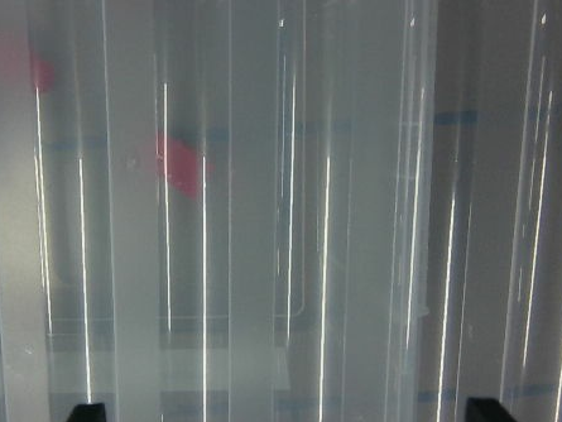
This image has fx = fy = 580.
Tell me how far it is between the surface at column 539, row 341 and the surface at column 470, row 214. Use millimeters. 131
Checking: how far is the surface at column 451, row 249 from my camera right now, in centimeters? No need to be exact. 50
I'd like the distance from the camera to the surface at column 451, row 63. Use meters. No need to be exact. 0.47
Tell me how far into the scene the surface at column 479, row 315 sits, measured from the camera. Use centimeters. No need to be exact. 51
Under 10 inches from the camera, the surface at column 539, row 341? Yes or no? no
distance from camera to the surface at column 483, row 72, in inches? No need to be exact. 19
